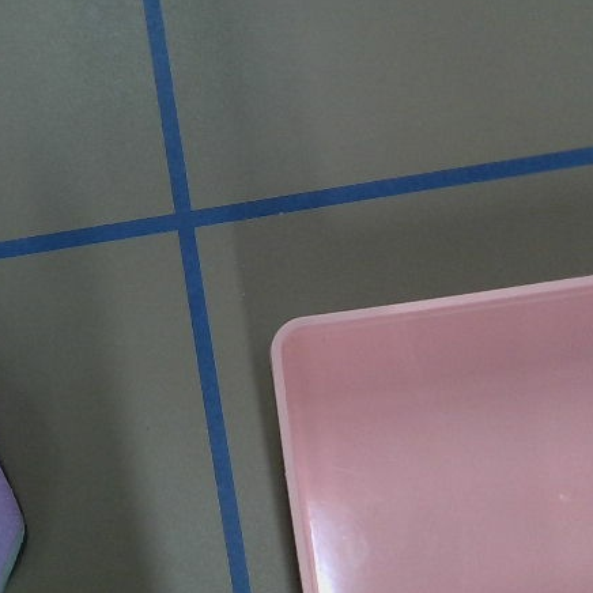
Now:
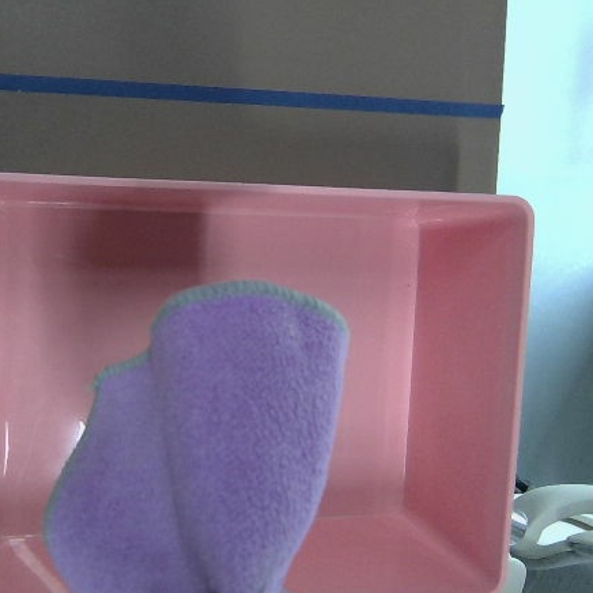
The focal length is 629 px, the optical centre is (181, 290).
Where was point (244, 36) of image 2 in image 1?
[512, 101]
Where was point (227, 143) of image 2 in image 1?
[519, 221]
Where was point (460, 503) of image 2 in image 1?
out of view
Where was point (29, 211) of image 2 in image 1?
[312, 338]
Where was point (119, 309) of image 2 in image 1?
[431, 432]
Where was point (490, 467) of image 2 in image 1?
out of view
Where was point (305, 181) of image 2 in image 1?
out of view
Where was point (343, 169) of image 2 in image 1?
out of view
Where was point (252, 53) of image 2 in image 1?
[526, 118]
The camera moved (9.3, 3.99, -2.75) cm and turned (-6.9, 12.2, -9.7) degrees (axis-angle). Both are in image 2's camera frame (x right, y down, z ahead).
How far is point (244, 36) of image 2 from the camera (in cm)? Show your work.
Same point in image 1: (512, 101)
Lens distortion: small
With the camera's turn undone = (512, 101) rotated by (6.9, -12.2, 9.7) degrees = (396, 82)
Disparity in x = 396 - 244 = 152 px
Pixels from centre = 396 - 181 = 215 px
Depth = (focal length * move right - pixels from centre * move ahead) / disparity = (629 * 9.3 - 215 * (-2.75)) / 152 = (5849.7 - (-591.25)) / 152 = 6440.95 / 152 = 42.4 cm
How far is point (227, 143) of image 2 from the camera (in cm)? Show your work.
Same point in image 1: (519, 221)
Lens distortion: small
With the camera's turn undone = (519, 221) rotated by (6.9, -12.2, 9.7) degrees = (378, 196)
Disparity in x = 378 - 227 = 151 px
Pixels from centre = 378 - 181 = 197 px
Depth = (focal length * move right - pixels from centre * move ahead) / disparity = (629 * 9.3 - 197 * (-2.75)) / 151 = (5849.7 - (-541.75)) / 151 = 6391.45 / 151 = 42.3 cm
